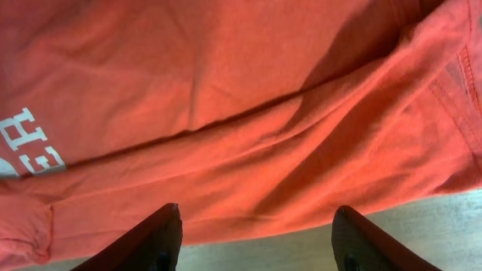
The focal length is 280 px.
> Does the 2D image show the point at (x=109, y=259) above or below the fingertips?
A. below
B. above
A
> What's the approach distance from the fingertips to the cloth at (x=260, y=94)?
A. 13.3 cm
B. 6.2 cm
A
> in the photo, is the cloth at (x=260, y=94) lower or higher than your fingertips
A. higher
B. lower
A
